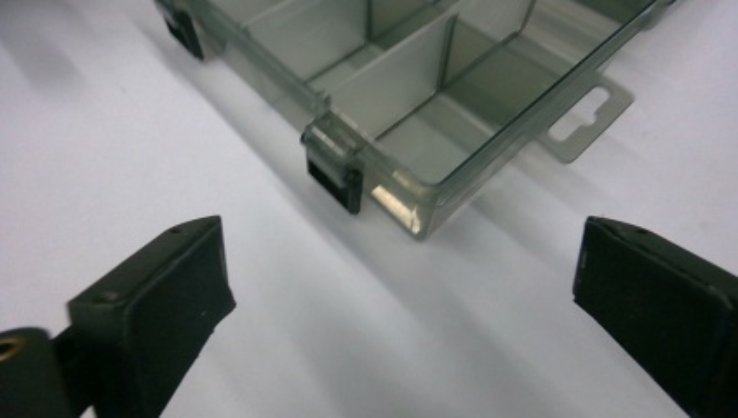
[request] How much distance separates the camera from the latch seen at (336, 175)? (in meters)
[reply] Close to 0.128 m.
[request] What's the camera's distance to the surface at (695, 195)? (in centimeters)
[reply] The depth is 15.0 cm.
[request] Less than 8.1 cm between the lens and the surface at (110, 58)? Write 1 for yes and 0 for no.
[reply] 0
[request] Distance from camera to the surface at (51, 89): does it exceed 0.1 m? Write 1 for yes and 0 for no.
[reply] 1
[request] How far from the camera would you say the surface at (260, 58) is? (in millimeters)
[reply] About 136 mm from the camera.
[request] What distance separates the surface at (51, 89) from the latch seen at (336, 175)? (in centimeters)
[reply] Roughly 16.4 cm.
